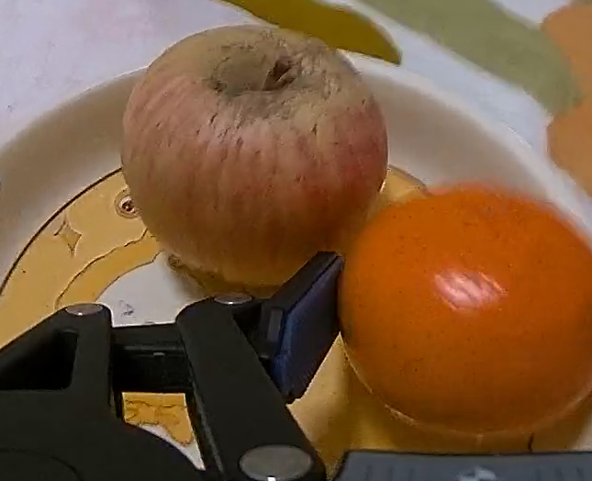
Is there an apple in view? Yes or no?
yes
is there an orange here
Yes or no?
yes
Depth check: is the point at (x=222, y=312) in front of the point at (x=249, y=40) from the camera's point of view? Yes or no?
yes
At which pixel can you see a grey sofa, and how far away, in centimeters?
This image doesn't seem to have a grey sofa in it.
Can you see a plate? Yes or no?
yes
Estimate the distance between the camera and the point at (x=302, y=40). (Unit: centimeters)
17.7 cm.
